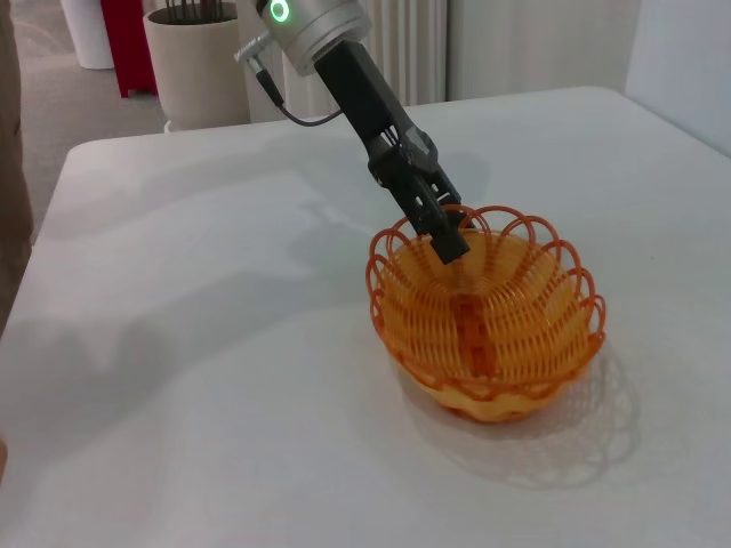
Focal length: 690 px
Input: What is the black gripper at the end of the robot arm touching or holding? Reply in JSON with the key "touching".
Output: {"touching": "orange woven basket"}
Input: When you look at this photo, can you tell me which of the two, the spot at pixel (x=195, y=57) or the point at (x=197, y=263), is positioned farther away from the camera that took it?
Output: The spot at pixel (x=195, y=57).
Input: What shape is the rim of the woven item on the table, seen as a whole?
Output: Round, with a looped edge
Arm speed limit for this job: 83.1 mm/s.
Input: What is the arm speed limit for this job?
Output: 83.1 mm/s
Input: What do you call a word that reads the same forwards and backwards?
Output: A palindrome
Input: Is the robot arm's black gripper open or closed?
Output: Closed or nearly closed
